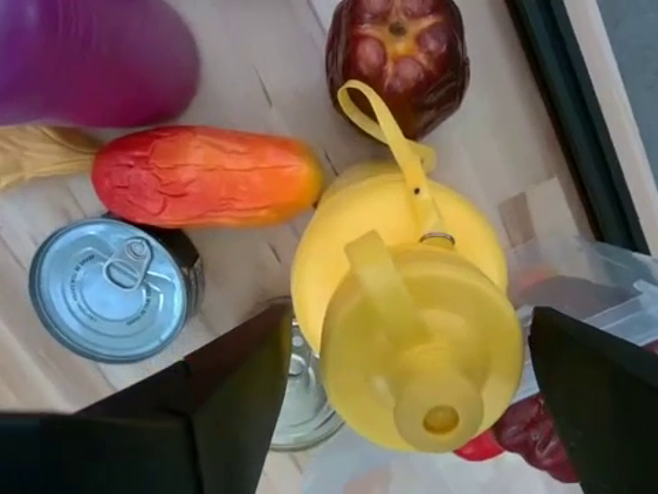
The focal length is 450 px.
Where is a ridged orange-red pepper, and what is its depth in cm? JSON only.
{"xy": [187, 176], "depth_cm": 21.3}
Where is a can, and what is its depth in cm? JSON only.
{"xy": [117, 273], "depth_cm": 24.3}
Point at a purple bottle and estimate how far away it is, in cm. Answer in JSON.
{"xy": [65, 62], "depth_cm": 14.0}
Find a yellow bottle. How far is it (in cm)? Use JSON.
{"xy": [406, 317], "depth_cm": 8.7}
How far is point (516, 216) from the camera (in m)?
0.272
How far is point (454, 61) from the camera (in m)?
0.183
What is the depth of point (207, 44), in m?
0.244
